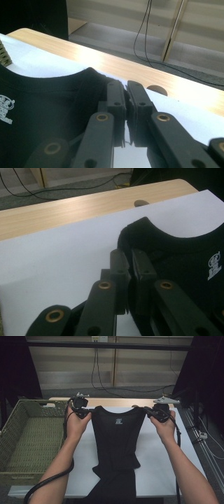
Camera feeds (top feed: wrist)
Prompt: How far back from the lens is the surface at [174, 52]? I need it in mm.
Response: 1638 mm.

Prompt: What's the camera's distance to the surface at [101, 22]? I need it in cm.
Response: 152.1 cm.

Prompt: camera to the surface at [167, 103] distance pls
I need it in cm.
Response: 30.2 cm.

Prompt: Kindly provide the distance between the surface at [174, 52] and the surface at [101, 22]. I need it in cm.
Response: 83.1 cm.

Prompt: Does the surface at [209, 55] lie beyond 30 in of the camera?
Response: Yes.

